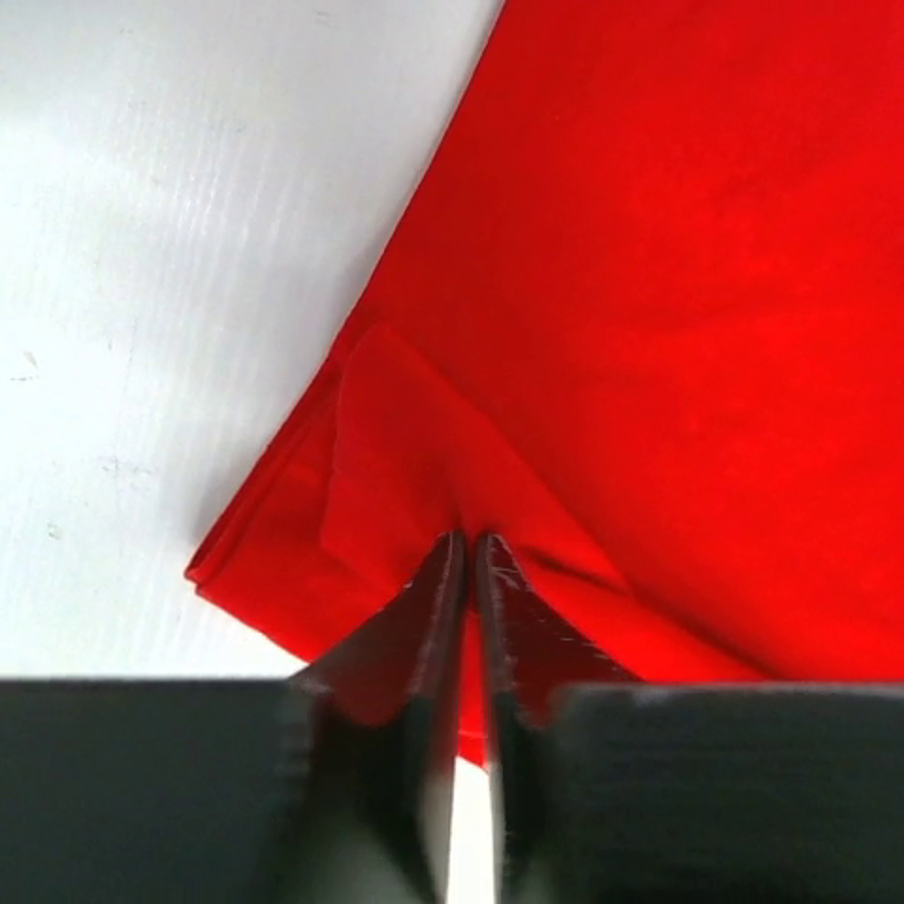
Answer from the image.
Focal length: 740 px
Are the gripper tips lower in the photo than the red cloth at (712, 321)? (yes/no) Yes.
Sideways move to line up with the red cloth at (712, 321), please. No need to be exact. The TCP must translate sideways to align with the red cloth, by 2 in right.
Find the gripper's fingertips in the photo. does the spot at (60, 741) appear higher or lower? The spot at (60, 741) is lower in the photo.
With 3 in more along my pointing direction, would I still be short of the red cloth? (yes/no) No.
